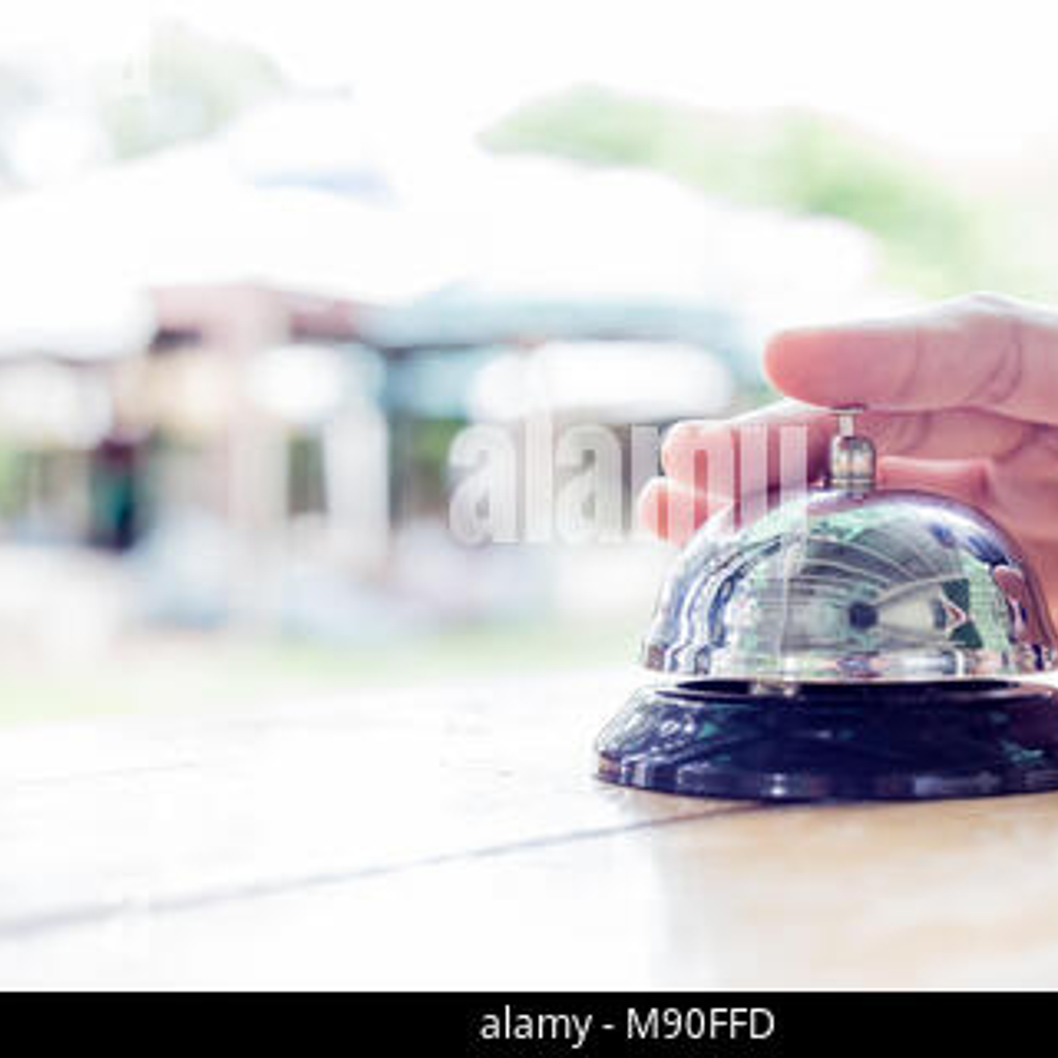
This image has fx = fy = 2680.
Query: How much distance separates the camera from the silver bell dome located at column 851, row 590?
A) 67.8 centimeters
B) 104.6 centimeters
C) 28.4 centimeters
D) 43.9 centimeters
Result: D) 43.9 centimeters
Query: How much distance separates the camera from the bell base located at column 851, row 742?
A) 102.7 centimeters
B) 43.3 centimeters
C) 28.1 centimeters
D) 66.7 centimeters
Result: B) 43.3 centimeters
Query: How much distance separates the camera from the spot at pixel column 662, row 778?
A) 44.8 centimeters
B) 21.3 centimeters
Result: A) 44.8 centimeters
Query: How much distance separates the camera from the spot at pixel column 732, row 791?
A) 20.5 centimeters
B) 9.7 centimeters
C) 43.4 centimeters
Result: C) 43.4 centimeters
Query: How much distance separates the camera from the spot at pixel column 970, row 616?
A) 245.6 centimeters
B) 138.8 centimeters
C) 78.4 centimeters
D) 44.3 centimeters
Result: D) 44.3 centimeters
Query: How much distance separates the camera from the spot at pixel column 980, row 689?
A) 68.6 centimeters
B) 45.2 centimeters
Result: B) 45.2 centimeters
